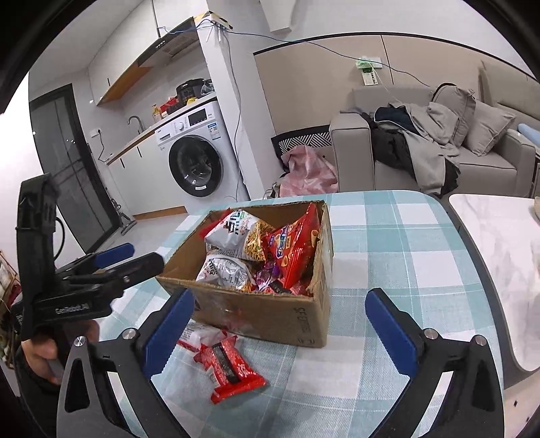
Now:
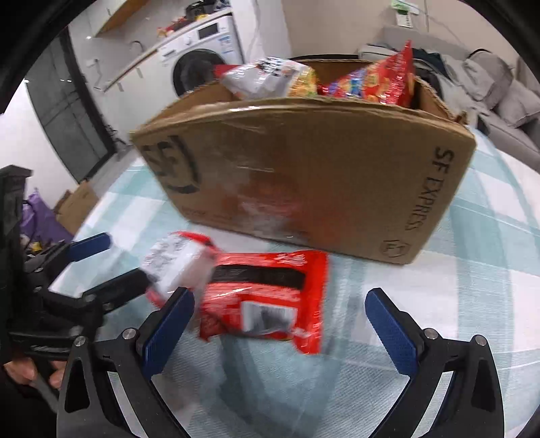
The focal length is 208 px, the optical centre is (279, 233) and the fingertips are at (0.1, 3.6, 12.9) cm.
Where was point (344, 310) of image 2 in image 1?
[282, 374]
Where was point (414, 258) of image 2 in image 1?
[325, 343]
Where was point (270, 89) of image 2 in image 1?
[234, 243]
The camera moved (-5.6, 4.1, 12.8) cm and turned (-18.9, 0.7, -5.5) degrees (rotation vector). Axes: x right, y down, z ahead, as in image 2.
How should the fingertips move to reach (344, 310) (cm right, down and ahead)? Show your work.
Match in image 1: (282, 374)
Lens distortion: too large to triangulate
Estimated depth ≈ 12.7 cm
Right of the camera ≈ 4.3 cm
Down from the camera ≈ 5.2 cm
From the fingertips = (right, down, depth) - fingertips = (4.3, 5.2, 12.7) - (0.1, 3.6, 12.9) = (4.2, 1.6, -0.2) cm
Between the fingers? maybe
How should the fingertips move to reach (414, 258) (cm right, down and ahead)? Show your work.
Match in image 1: (325, 343)
Lens distortion: too large to triangulate
Estimated depth ≈ 12.6 cm
Right of the camera ≈ 9.8 cm
Down from the camera ≈ 1.8 cm
From the fingertips = (right, down, depth) - fingertips = (9.8, 1.8, 12.6) - (0.1, 3.6, 12.9) = (9.7, -1.8, -0.3) cm
Between the fingers? no
